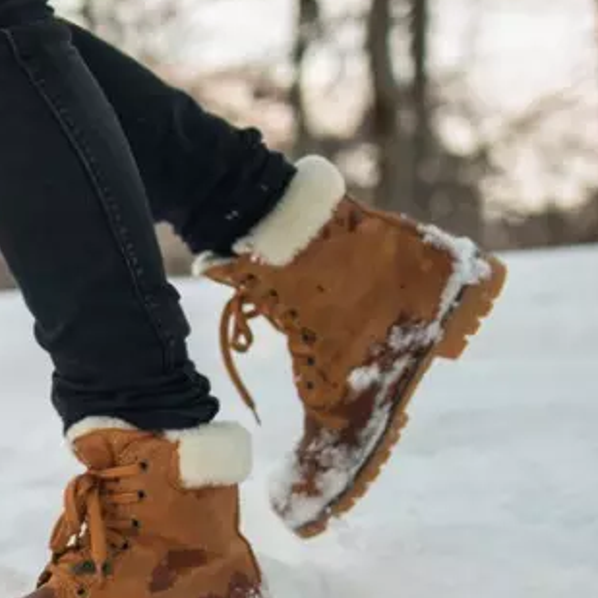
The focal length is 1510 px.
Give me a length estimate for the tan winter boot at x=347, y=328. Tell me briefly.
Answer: 0.30 meters, roughly.
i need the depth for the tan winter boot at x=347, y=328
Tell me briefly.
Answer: Looks like 1.24 meters.
